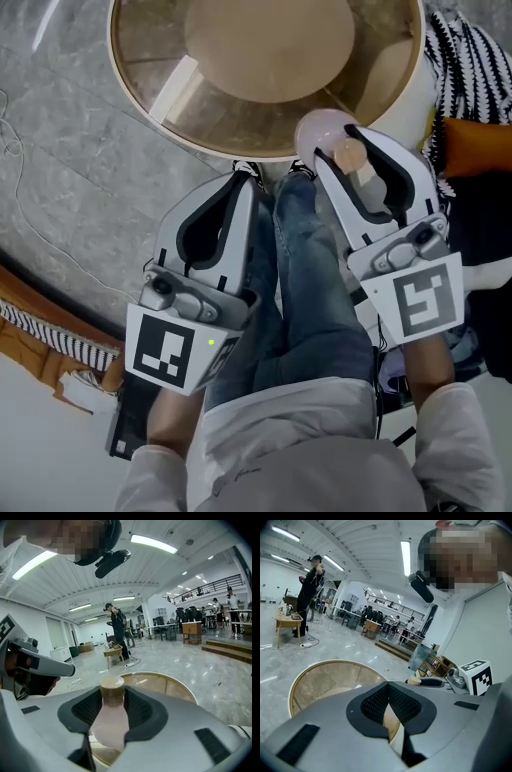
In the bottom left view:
I want to know how far the white ribbed ceiling located at 104,584 is from the camera. I need it in centimeters.
235 centimetres
Nearer to camera: the surface at 167,644, or the surface at 60,632?
The surface at 167,644
Tell me how far into the scene the surface at 144,621 sits, measured from the camera. I need it in centimeters.
502 centimetres
How far off is the surface at 73,684 from whoever took this picture? I need it in centimeters.
116 centimetres
From the surface at 144,621, how far is the surface at 75,637? I need it in centimeters.
501 centimetres
Camera distance of the surface at 75,637? I need it in centimeters.
458 centimetres
So is the surface at 86,605 further from the camera than 500 centimetres, would you say?
No
